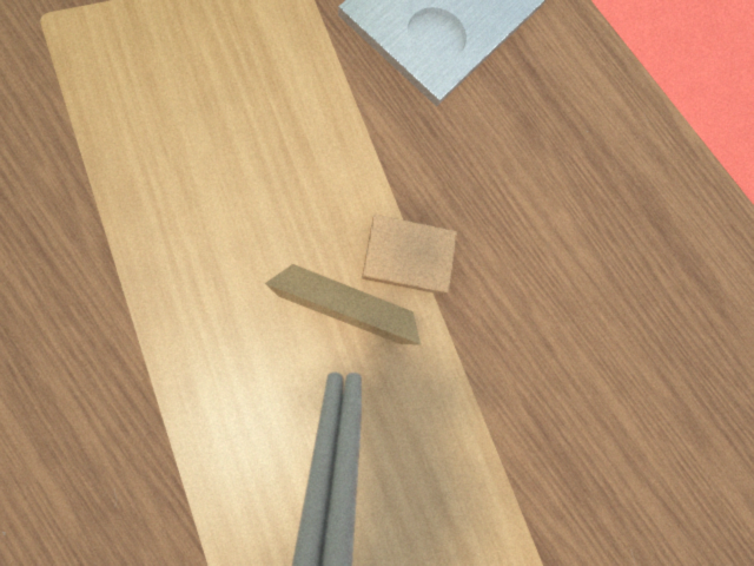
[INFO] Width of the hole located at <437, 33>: 2 inches
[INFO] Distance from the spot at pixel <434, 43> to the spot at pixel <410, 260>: 8 inches
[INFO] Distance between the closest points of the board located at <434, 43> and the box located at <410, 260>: 4 inches
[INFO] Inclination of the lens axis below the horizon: 78°
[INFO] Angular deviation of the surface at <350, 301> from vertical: 24°
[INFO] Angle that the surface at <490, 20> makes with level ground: 0°
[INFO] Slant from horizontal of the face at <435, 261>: 0°
